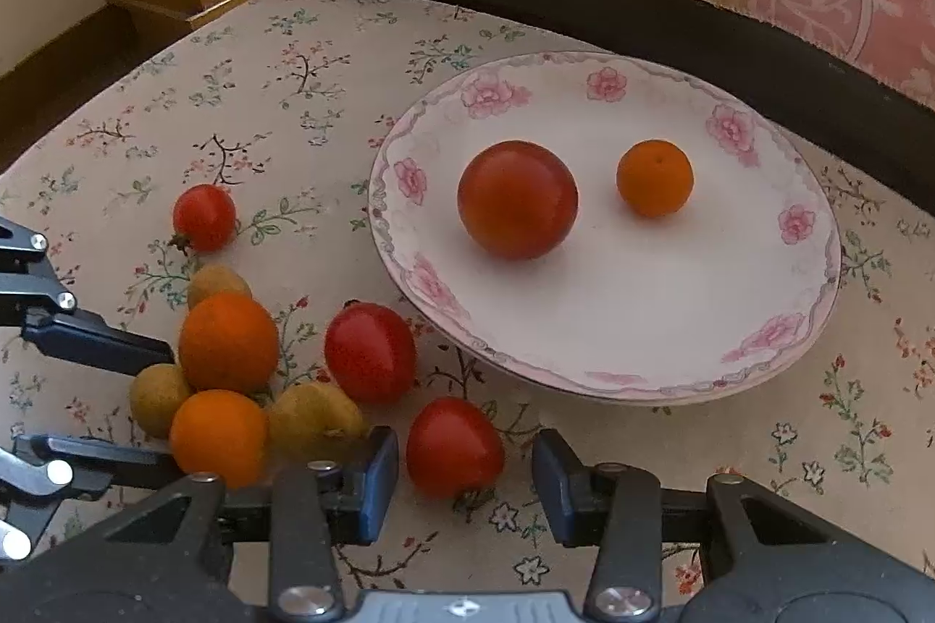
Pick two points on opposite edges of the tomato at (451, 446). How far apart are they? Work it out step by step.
Physical span: about 2.9 cm
Edge pixels: (436, 399), (467, 493)
Apparent span = sqrt((467 - 436)^2 + (493 - 399)^2) = 99 px
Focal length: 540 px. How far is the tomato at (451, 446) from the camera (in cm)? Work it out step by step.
Depth = focal length * physical span / apparent span = 540 * 2.9 / 99 = 15.8 cm
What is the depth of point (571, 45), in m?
0.299
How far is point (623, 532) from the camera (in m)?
0.075
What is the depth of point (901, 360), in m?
0.175
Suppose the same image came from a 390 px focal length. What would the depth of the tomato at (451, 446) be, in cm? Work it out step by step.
Depth = focal length * physical span / apparent span = 390 * 2.9 / 99 = 11.4 cm
